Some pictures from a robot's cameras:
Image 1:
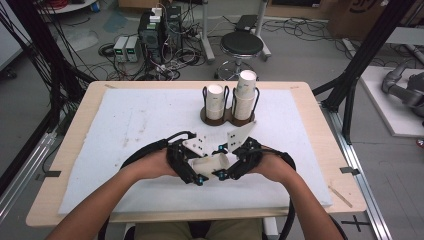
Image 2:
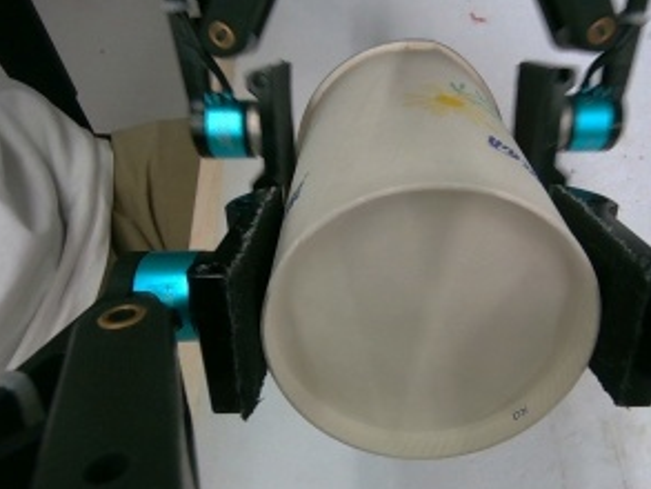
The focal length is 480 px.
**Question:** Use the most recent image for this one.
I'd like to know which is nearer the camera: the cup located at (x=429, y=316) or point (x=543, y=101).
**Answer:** the cup located at (x=429, y=316)

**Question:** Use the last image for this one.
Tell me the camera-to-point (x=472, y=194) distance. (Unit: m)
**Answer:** approx. 0.065 m

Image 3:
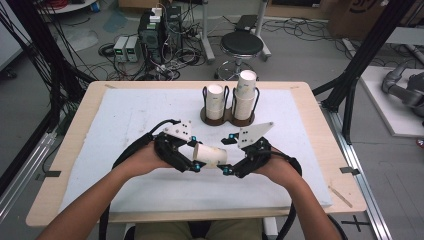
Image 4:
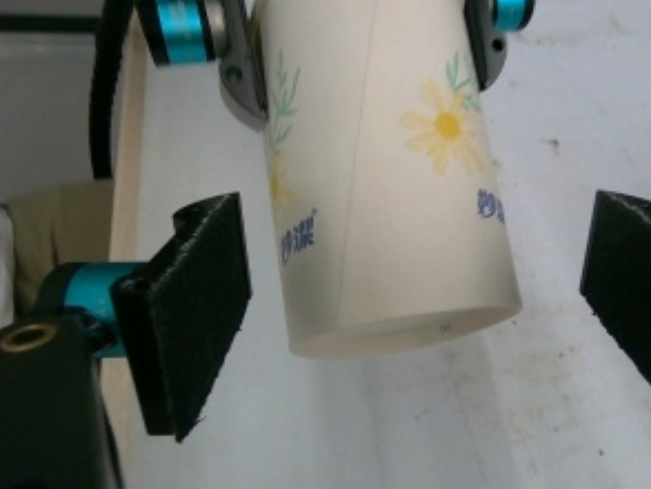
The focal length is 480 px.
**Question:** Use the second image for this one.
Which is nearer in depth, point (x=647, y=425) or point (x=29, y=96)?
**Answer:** point (x=647, y=425)

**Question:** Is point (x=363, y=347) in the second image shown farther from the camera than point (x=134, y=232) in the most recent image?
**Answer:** nope

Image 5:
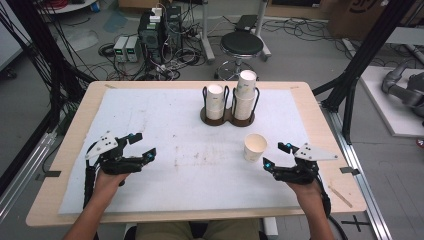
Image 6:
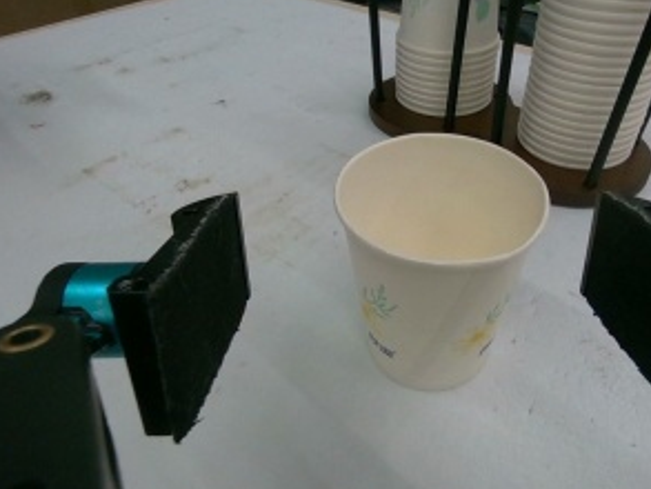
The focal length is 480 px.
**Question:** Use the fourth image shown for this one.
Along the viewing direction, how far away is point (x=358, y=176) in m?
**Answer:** approx. 0.102 m

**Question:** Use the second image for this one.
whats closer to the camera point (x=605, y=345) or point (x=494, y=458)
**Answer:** point (x=605, y=345)

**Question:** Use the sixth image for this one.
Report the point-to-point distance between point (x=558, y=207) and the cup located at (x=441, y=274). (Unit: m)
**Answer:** approx. 0.165 m

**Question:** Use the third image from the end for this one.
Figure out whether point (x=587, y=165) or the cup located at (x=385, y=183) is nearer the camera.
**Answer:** the cup located at (x=385, y=183)

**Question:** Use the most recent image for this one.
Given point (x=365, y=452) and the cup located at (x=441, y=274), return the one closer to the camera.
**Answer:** the cup located at (x=441, y=274)

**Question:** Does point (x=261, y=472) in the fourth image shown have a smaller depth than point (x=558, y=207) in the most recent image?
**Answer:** yep

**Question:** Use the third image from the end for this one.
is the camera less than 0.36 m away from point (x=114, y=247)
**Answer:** yep

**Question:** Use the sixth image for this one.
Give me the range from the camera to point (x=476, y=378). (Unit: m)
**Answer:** approx. 0.190 m

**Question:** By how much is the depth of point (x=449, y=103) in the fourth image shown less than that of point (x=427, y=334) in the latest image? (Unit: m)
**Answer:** 0.053 m

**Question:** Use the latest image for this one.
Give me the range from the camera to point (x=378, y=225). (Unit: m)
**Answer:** approx. 0.185 m

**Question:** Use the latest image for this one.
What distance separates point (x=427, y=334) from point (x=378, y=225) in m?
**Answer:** approx. 0.047 m

